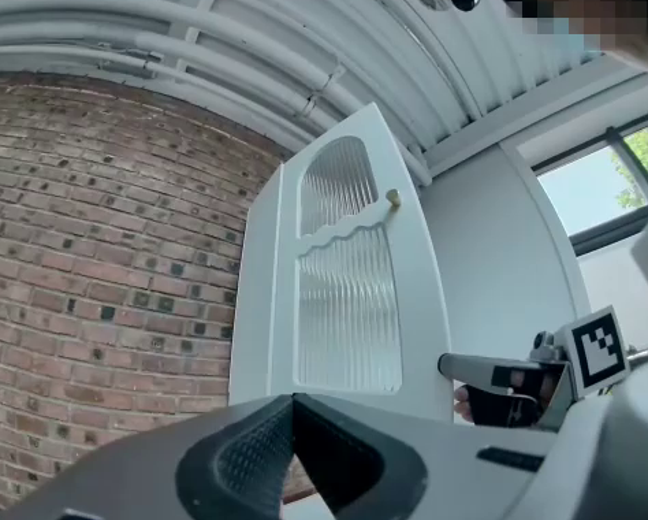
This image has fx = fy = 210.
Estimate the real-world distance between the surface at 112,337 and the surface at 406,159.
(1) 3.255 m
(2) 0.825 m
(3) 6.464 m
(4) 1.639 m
(4)

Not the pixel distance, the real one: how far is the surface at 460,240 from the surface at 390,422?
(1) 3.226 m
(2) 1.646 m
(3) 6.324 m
(2)

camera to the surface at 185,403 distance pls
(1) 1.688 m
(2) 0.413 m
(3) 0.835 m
(2)

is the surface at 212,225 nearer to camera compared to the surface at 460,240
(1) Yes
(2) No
(1)

